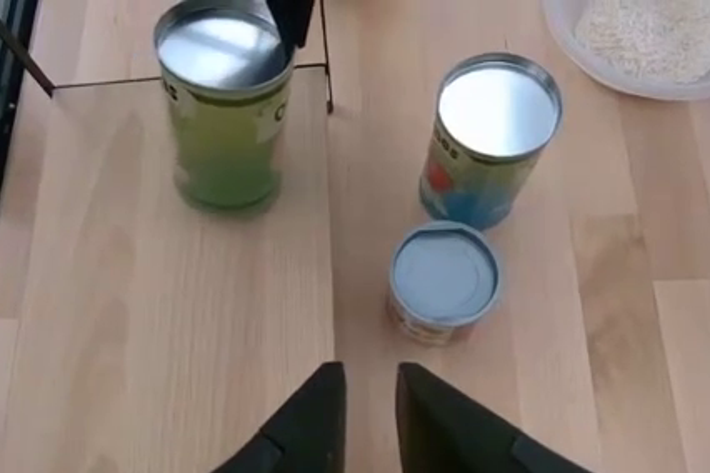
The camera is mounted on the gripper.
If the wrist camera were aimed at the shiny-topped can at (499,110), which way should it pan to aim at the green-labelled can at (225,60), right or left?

left

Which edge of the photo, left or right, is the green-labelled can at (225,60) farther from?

right

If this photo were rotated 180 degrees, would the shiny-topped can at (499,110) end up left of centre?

yes

